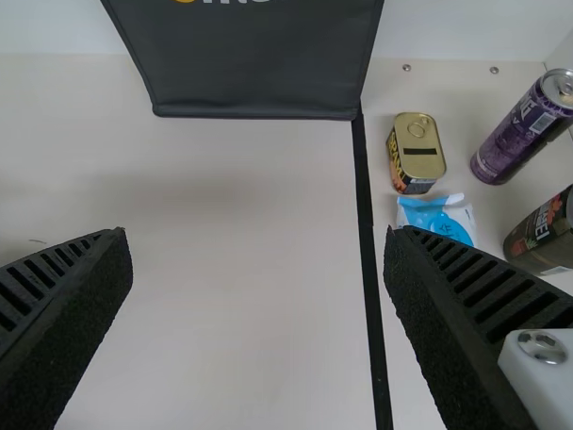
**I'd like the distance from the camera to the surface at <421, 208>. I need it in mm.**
In this image, the depth of the surface at <421, 208> is roughly 437 mm.

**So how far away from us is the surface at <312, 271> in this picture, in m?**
From where the picture was taken, the surface at <312, 271> is about 0.448 m away.

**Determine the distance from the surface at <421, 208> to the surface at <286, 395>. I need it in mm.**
The estimated distance from the surface at <286, 395> to the surface at <421, 208> is 259 mm.

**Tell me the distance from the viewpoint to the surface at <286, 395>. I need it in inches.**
The distance between the lens and the surface at <286, 395> is 15.4 in.

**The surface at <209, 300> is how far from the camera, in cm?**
The surface at <209, 300> is at a depth of 43.1 cm.

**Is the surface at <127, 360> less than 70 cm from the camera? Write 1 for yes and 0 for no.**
1

